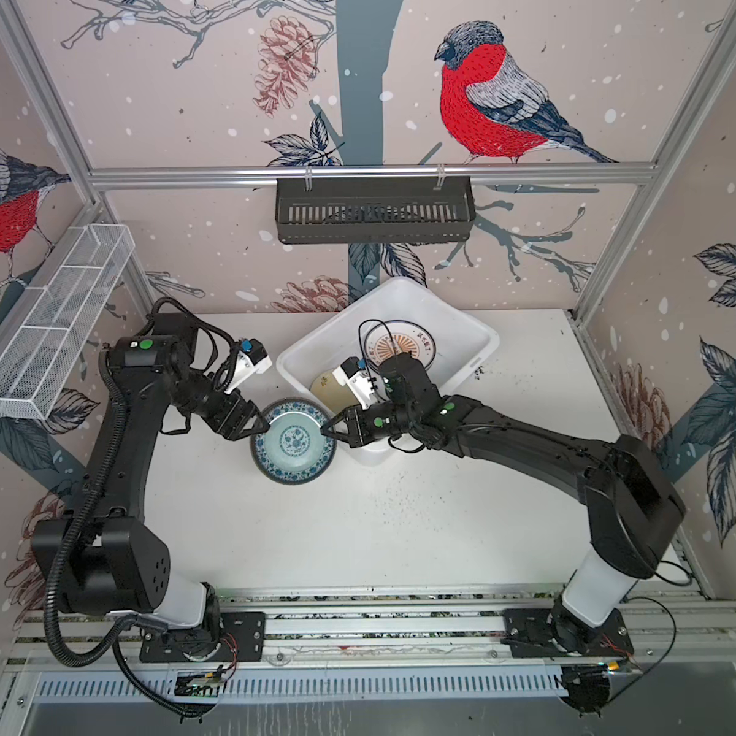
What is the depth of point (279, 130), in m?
0.903
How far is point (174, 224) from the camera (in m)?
1.084
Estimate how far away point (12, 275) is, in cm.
77.1
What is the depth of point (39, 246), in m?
0.858
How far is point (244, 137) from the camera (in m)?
0.918
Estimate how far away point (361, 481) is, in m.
0.947
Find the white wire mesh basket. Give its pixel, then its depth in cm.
(36, 362), 73.9 cm
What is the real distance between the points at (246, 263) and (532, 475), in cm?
85.9
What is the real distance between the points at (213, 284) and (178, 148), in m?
0.366
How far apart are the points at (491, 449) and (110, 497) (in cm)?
44.3
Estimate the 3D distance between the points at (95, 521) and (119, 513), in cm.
2.6
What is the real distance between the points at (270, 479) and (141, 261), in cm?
70.7
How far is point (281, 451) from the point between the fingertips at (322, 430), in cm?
8.0
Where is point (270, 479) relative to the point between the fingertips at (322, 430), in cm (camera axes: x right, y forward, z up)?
-8.6, -3.6, -7.8
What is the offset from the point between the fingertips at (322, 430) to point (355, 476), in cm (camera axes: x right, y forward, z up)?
6.2, 13.6, -12.0
